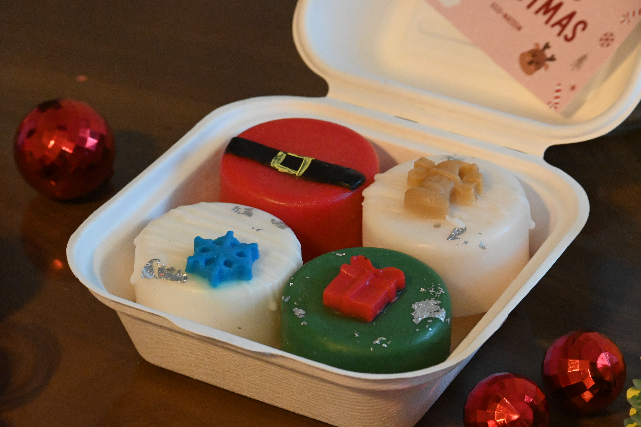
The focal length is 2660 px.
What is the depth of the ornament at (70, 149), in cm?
105.7
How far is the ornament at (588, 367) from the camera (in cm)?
94.0
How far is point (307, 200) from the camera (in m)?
1.01
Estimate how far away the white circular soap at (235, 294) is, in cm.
97.2
